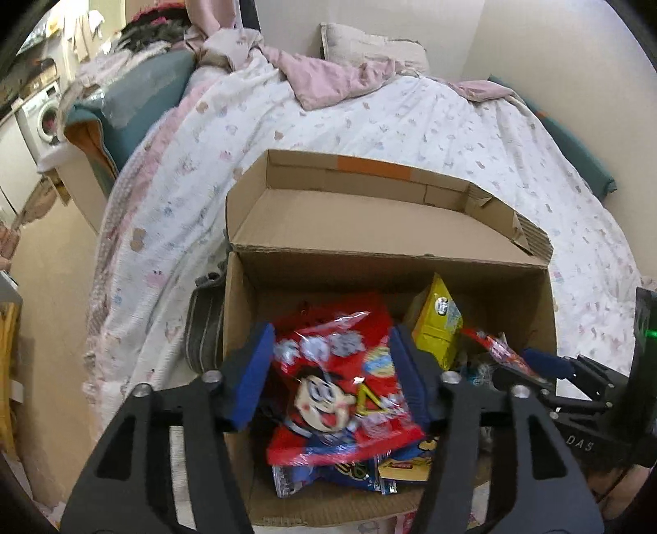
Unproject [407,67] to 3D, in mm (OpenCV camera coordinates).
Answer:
(276, -696, 667)

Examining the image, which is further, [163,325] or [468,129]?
[468,129]

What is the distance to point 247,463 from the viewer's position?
5.07 inches

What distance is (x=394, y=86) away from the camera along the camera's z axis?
2.056 feet

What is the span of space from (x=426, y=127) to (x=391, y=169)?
350mm

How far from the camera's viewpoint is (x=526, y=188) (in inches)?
19.17

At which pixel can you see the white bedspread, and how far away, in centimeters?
(411, 124), 51.5 centimeters

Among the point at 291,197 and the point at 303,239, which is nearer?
the point at 303,239

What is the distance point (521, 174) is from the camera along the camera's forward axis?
0.525m

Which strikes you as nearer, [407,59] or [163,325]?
[163,325]

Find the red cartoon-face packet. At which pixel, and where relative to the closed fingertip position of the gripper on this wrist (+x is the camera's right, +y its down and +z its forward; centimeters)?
(341, 382), offset (0.7, 4.1, 1.9)

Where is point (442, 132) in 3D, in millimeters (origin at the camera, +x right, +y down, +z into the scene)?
(283, -331, 530)

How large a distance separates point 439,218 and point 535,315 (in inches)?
5.96

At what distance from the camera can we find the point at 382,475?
118 mm

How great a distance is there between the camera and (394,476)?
0.394 ft

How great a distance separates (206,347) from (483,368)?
0.820 ft

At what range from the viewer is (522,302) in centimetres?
21.0

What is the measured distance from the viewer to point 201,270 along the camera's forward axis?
27.0cm

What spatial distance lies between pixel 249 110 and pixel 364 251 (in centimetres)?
42.0
